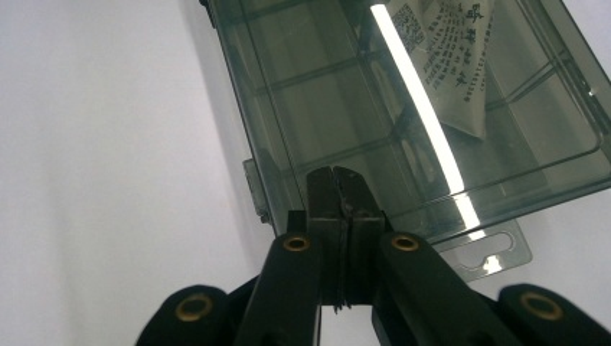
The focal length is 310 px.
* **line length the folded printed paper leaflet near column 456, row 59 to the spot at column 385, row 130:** 4.6 cm
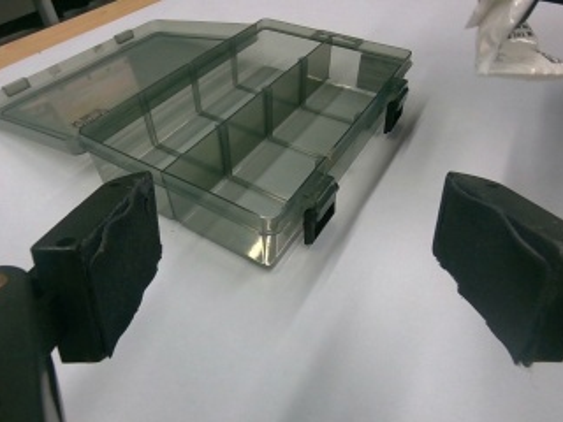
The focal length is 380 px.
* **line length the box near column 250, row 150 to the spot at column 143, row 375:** 15.4 cm
